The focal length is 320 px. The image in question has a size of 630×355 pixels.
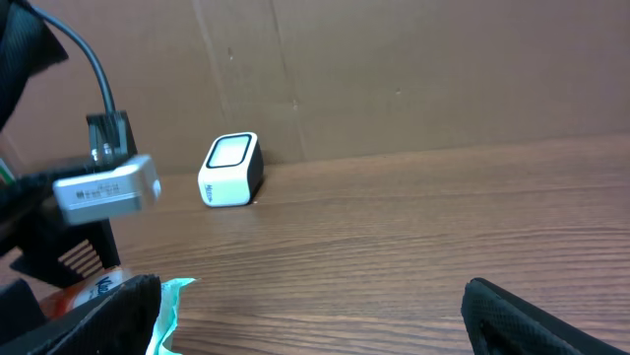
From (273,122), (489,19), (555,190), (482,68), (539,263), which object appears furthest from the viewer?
(273,122)

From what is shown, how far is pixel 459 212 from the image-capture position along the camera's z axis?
1.360 ft

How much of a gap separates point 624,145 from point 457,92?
0.258 meters

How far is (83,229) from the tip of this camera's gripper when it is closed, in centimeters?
21.2

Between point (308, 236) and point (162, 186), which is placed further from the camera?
point (162, 186)

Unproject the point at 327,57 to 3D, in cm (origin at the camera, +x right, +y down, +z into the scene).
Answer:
(2.7, -20.9, 56.4)

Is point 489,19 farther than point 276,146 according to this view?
No

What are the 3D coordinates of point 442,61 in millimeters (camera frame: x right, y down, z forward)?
(217, -191, 530)

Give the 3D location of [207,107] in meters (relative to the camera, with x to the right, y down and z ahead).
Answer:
(-0.216, -0.140, 0.655)

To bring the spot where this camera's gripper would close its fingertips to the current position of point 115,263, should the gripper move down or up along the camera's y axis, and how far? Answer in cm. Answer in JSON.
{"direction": "down", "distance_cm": 3.2}

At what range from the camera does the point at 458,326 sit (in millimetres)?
273

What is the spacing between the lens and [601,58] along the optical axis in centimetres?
48.4

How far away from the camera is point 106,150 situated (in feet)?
0.583

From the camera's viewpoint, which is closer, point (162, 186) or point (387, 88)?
point (387, 88)

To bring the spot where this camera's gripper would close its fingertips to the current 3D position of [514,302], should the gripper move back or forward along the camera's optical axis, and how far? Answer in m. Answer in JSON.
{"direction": "back", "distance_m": 0.021}

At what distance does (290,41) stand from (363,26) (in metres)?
0.129

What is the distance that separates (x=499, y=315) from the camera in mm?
77

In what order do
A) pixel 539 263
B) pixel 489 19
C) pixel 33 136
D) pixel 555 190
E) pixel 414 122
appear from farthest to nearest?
1. pixel 33 136
2. pixel 414 122
3. pixel 489 19
4. pixel 555 190
5. pixel 539 263

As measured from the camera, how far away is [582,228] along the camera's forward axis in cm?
34.7

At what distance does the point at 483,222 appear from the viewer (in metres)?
0.387

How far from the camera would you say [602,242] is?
1.067 feet

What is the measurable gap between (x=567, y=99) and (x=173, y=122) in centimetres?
73.6

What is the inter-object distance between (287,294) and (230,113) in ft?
1.383

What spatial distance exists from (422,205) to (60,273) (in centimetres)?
40.0

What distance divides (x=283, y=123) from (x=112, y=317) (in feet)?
1.896

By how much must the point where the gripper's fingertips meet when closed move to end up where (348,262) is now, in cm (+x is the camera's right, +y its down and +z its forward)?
(4.3, 6.5, 27.4)

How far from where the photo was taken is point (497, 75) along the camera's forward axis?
0.523 meters
